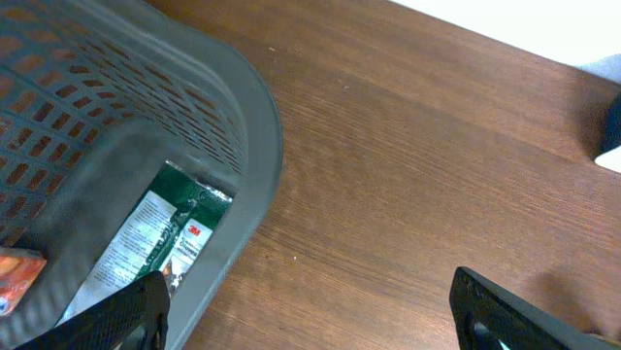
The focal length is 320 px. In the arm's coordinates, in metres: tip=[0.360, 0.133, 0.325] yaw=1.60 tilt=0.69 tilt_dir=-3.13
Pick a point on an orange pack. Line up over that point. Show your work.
Orange pack: pixel (22, 262)
Going straight down, the gripper lands at: (305, 258)
Error right in the image ~ -0.318 m
Error up in the image ~ -0.006 m
Image right, in the arm's axes = (cos(yaw), sin(yaw)) = (cos(1.60), sin(1.60)) = (-0.029, 1.000)
Image up, in the arm's axes = (-sin(yaw), cos(yaw)) = (-1.000, -0.029)
Move = error right * image right + error up * image up = -0.318 * (-0.029, 1.000) + (-0.006) * (-1.000, -0.029) = (0.015, -0.318) m
Goal = tip + move = (0.360, 0.133) + (0.015, -0.318) = (0.375, -0.185) m
Distance to move = sqrt(0.015**2 + (-0.318)**2) = 0.318 m
Lined up before the move (within 0.02 m)? 0.318 >= 0.02, so no
